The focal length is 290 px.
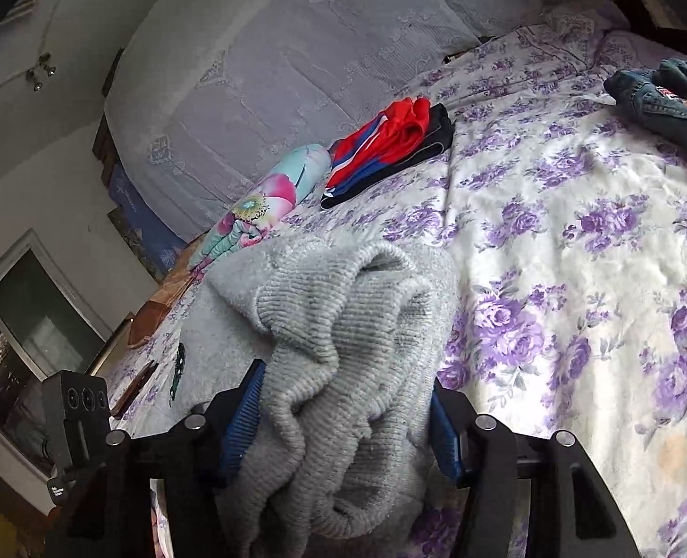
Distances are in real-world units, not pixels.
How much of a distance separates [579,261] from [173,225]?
60.01 inches

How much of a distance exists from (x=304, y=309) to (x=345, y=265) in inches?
0.81

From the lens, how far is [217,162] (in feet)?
3.30

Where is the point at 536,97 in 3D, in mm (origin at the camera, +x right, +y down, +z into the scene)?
(330, -316, 341)

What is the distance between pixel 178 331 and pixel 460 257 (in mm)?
615

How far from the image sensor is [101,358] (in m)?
1.28

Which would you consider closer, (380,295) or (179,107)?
(380,295)

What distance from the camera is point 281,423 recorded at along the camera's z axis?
8.1 cm

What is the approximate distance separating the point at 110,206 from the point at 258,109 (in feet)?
5.05

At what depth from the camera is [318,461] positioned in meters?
0.07

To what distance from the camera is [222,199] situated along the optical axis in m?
1.13

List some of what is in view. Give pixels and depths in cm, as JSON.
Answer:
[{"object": "headboard", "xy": [292, 65], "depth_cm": 71.2}, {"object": "bedsheet", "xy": [576, 254], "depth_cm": 12.0}, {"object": "ribbed cuffs", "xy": [339, 329], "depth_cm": 9.2}]

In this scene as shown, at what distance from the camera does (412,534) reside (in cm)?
7.6

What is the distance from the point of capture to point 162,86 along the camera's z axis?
80.7cm

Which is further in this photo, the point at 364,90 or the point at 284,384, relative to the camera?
the point at 364,90

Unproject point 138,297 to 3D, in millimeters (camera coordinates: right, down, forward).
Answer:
(-1418, 110, 1636)

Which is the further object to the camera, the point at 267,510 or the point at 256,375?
the point at 256,375

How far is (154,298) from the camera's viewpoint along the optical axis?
842 millimetres
